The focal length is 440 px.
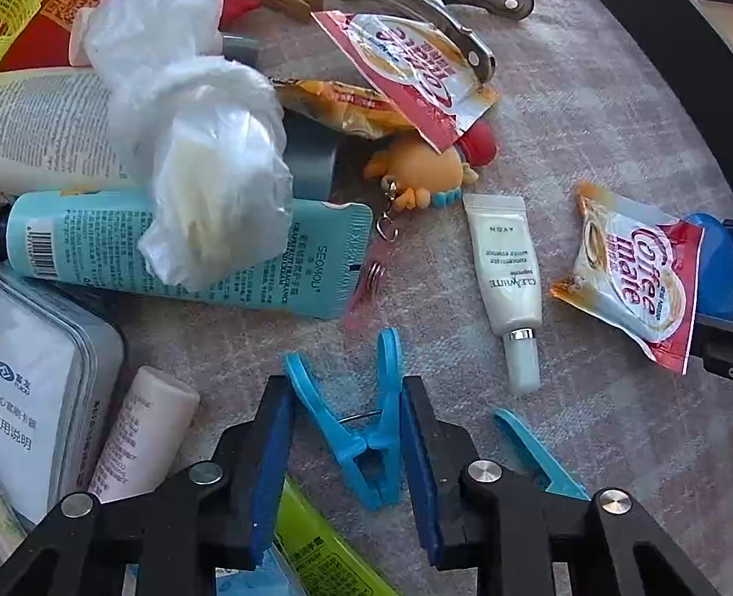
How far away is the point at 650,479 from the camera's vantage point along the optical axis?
0.132 metres

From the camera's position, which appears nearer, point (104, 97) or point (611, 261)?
point (104, 97)

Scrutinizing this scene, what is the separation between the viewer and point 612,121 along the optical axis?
16.6 cm

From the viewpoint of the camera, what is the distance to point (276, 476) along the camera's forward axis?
9.3 cm

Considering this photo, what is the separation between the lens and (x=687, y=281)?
13.3cm

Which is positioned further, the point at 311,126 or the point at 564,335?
the point at 564,335

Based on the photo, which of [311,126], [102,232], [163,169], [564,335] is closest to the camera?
[163,169]

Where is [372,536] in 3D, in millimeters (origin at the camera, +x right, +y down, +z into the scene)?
(3, 74, 121)

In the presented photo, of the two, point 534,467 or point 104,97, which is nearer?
point 104,97

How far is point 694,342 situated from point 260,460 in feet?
0.491

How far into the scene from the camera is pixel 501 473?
0.261ft

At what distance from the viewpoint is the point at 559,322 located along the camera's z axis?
142 millimetres

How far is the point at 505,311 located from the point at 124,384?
4.77 inches

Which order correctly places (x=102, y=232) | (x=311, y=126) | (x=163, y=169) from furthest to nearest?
(x=311, y=126), (x=102, y=232), (x=163, y=169)

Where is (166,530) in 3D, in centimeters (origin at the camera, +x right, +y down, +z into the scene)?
(-3.3, 4.0, 6.1)

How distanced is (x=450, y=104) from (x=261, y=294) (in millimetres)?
88

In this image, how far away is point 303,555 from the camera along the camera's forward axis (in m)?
0.111

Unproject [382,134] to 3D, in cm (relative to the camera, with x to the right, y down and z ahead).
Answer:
(0.5, -4.7, 11.9)

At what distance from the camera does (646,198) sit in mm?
158

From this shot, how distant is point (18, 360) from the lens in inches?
3.37

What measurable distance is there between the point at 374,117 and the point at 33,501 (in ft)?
0.487

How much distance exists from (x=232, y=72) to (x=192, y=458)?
4.23 inches

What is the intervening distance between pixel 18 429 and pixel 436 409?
12.3cm
